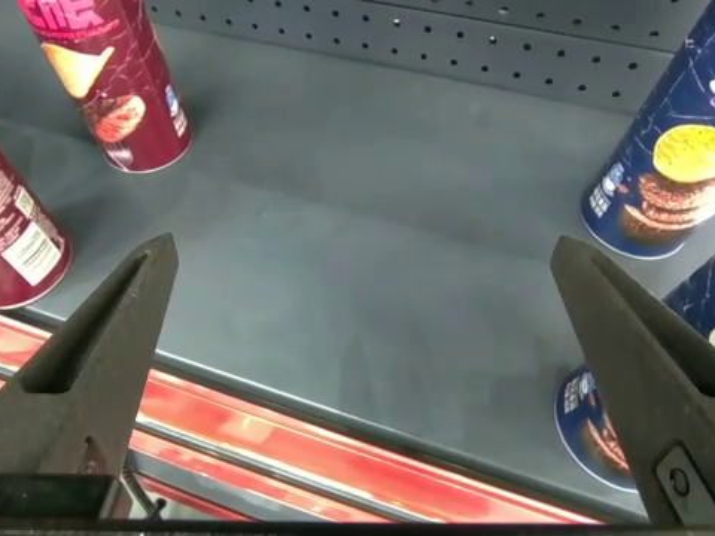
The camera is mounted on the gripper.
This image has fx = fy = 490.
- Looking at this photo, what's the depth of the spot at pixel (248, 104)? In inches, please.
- It's 14.9 in away.
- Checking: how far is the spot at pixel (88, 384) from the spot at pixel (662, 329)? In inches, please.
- Around 4.1 in, point to point.
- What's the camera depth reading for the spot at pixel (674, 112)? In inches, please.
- I'd say 9.5 in.
